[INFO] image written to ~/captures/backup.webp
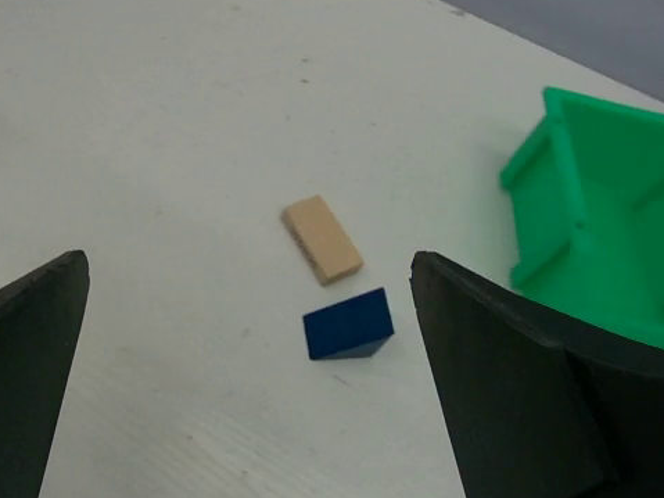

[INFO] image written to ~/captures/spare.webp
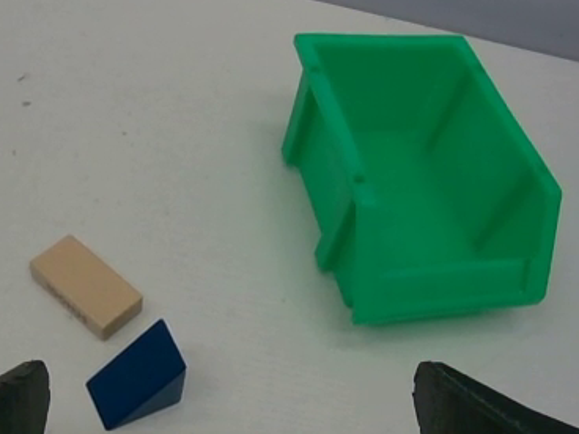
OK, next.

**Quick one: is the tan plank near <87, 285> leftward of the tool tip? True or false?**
true

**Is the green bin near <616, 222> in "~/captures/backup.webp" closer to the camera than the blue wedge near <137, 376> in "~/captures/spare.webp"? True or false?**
false

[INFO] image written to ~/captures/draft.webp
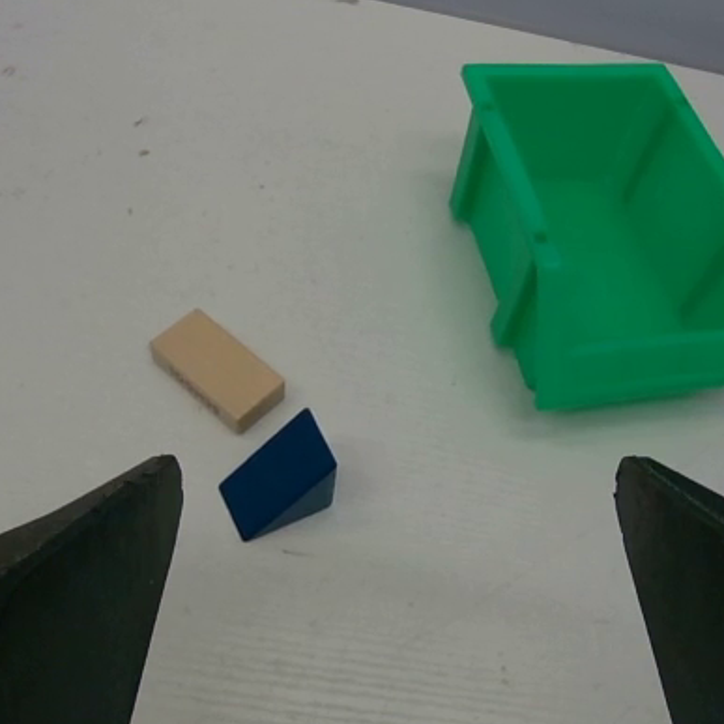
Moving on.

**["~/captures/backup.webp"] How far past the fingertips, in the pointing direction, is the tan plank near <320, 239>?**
0.123m

